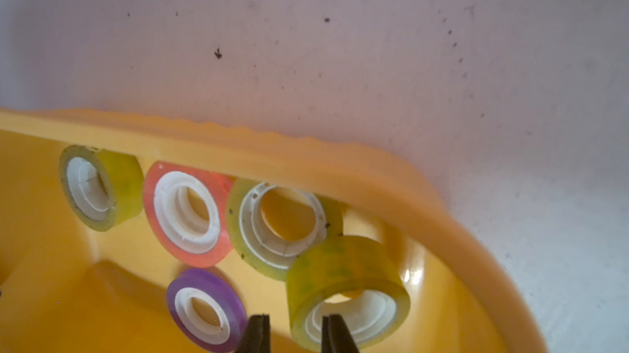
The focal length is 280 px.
Q: From where this photo was taken, how far away is the purple roll at column 198, row 284, in centimetres? Digits only.
A: 16.9
Q: How far is the red roll at column 193, row 237 from my fingertips, in centimetres? Digits only.
A: 8.1
Q: Sideways adjustment for the purple roll at column 198, row 284, in centimetres?
A: 6.4 left
